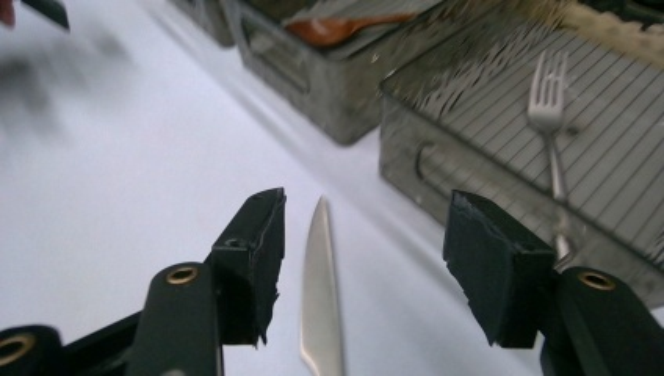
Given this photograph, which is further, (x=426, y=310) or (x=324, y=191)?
(x=324, y=191)

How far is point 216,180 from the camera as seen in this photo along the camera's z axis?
24.7 cm

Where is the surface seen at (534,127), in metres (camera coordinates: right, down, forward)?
(0.150, -0.044, 0.250)

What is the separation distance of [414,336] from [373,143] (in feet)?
0.44

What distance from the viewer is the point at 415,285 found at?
0.19m

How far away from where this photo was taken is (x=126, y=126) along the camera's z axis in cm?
28.8

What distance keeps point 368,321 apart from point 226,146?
0.17 meters

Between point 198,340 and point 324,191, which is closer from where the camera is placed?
point 198,340

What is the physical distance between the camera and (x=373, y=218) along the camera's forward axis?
0.718 feet

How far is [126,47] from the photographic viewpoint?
0.35 metres

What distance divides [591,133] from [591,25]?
0.416 ft

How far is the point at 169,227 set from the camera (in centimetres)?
22.8

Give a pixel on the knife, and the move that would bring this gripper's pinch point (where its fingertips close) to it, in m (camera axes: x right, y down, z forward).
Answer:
(321, 290), offset (-0.014, 0.052, 0.080)

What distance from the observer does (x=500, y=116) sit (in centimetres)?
25.9

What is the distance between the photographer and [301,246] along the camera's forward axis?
0.21 meters

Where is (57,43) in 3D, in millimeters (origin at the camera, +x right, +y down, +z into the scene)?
(-302, -159, 372)

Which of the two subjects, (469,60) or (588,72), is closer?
(469,60)

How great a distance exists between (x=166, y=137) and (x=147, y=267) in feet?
0.37
